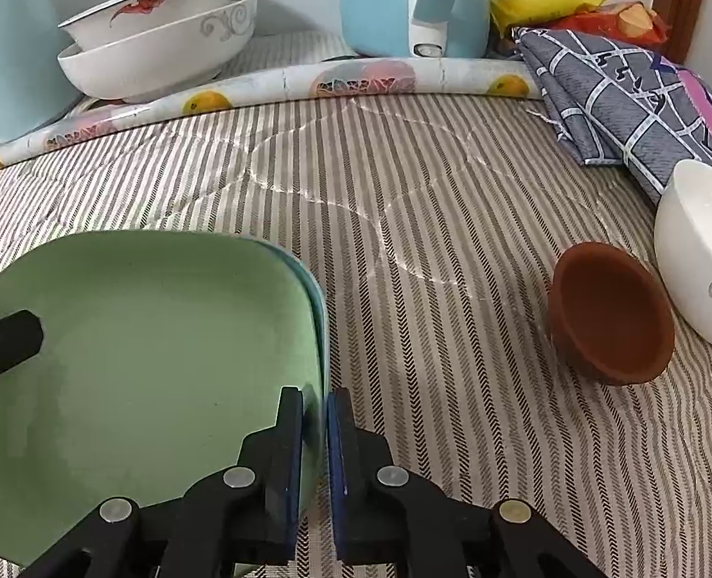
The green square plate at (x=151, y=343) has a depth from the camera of 16.1 centimeters.
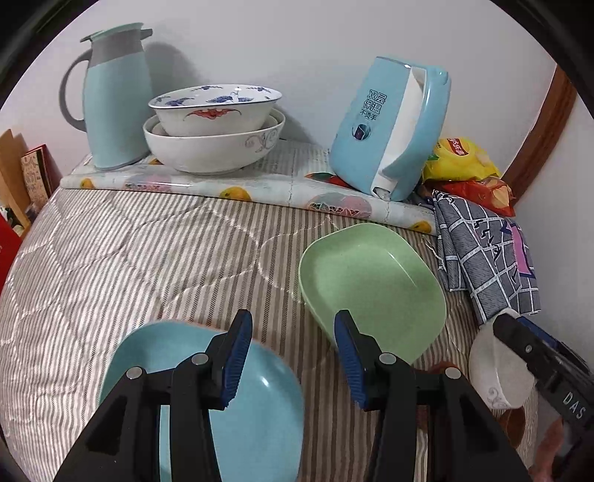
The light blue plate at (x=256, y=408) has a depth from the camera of 13.8 centimeters.
